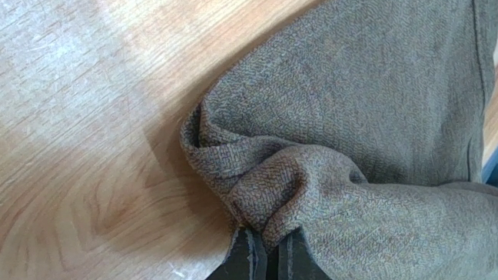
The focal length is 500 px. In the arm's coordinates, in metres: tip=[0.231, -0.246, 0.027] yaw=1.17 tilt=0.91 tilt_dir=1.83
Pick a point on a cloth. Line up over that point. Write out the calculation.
Cloth: pixel (332, 130)
Going straight down, the gripper lands at: (222, 209)
Gap right in the image ≈ 0.050 m
Gap up in the image ≈ 0.018 m
Image right, in the arm's axes = (cos(yaw), sin(yaw)) = (cos(1.17), sin(1.17)) = (0.390, 0.921)
Image up, in the arm's axes = (-sin(yaw), cos(yaw)) = (-0.921, 0.390)
Move = gap right · image right + gap up · image up = 0.050 · (0.390, 0.921) + 0.018 · (-0.921, 0.390) = (0.003, 0.053) m
Target = tip + move = (0.231, -0.246) + (0.003, 0.053) = (0.234, -0.193) m
Distance to move = √(0.003² + 0.053²) = 0.053 m
Lined up to begin with (within 0.02 m)? 0.053 ≥ 0.02, so no
